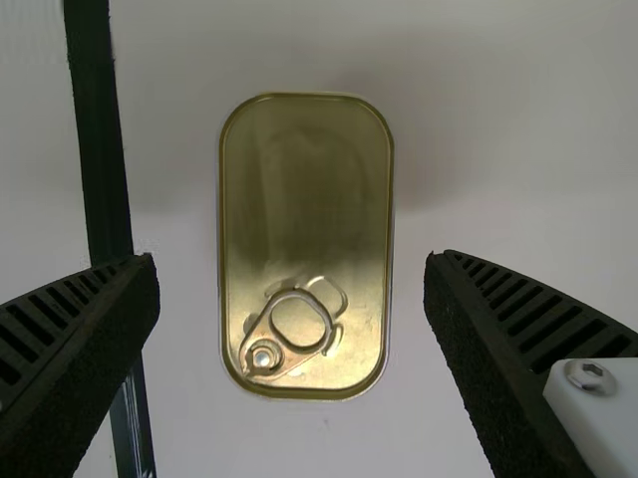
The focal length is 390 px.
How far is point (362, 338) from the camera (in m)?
0.129
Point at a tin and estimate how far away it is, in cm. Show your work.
Pixel: (305, 199)
Endpoints: (305, 94), (305, 398)
Apparent size = 398 - 94 = 304 px
Real size ≈ 9.9 cm
Depth = focal length · real size / apparent size = 390 · 9.9 / 304 = 12.7 cm
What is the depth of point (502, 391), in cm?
6.8
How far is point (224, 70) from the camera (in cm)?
16.4
